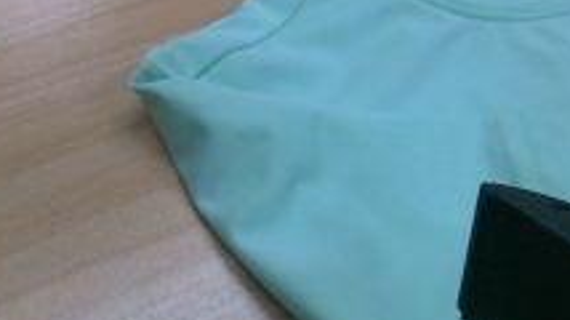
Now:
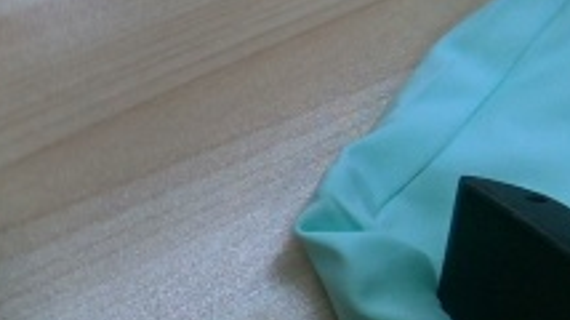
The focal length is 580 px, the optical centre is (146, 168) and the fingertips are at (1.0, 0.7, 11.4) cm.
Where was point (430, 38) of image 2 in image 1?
out of view
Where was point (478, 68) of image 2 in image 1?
[271, 12]
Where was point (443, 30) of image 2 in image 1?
out of view
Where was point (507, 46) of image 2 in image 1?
out of view
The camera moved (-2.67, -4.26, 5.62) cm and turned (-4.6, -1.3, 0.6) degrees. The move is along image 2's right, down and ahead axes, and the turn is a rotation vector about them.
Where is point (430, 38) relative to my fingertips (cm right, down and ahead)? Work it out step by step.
Match in image 1: out of view, so can't triangulate
Estimated depth ≈ 12.9 cm
Right of the camera = (x - centre x) × depth / focal length = (430 - 146) × 12.9 / 580 = 6.3 cm
Down from the camera = (y - centre y) × depth / focal length = (38 - 168) × 12.9 / 580 = -2.9 cm
Offset = (right, down, depth) - fingertips = (6.3, -2.9, 12.9) - (1.0, 0.7, 11.4) = (5.3, -3.6, 1.5) cm
If I closed now, would that point be between the fingertips? no
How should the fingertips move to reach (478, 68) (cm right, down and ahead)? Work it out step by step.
Match in image 1: (271, 12)
Lens distortion: small
With the camera's turn undone = (271, 12) rotated by (4.6, 1.3, -0.6) degrees = (286, -42)
Shift in x = 286 - 478 = -192 px
Pixels from centre = 286 - 146 = 140 px
Depth = (focal length × move right - pixels from centre × move ahead) / shift = (580 × (-2.67) - 140 × 5.62) / (-192) = (-1548.6 - 786.8) / (-192) = -2335.4 / (-192) = 12.2 cm
Right of the camera = (x - centre x) × depth / focal length = (478 - 146) × 12.2 / 580 = 7.0 cm
Down from the camera = (y - centre y) × depth / focal length = (68 - 168) × 12.2 / 580 = -2.1 cm
Offset = (right, down, depth) - fingertips = (7.0, -2.1, 12.2) - (1.0, 0.7, 11.4) = (6.0, -2.8, 0.8) cm
If I closed now, would that point be between the fingertips? no
